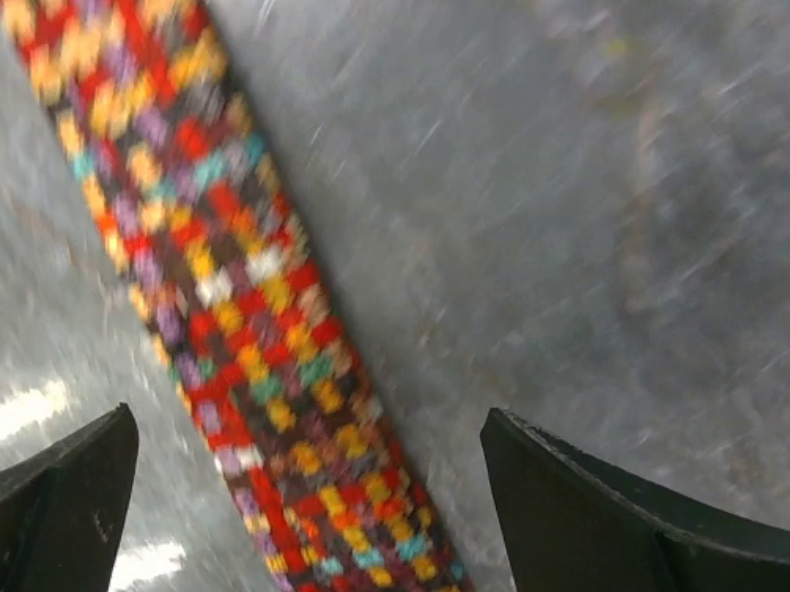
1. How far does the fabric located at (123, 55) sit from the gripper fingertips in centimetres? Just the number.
9.7
